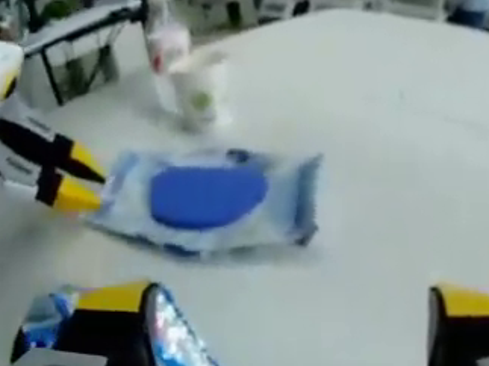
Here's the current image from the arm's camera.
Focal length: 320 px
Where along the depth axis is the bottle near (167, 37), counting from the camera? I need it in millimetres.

367 millimetres

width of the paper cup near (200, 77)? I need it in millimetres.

57 millimetres

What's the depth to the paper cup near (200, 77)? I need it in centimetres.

33.0 centimetres

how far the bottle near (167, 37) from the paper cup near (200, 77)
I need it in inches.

3.7 inches

